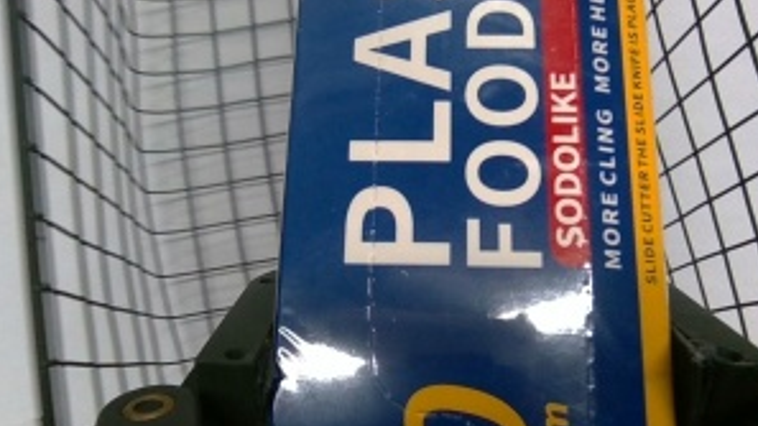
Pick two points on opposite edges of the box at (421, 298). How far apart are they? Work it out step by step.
True size ~ 5.4 cm
Opposite edges: (279, 298), (667, 298)
Apparent size = 667 - 279 = 388 px
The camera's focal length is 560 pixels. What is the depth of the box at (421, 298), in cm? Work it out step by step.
Distance = focal length * true size / apparent size = 560 * 5.4 / 388 = 7.8 cm
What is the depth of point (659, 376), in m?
0.074
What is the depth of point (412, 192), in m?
0.080
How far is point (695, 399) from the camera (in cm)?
7.1
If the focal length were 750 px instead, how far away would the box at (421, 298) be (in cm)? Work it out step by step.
Distance = focal length * true size / apparent size = 750 * 5.4 / 388 = 10.4 cm
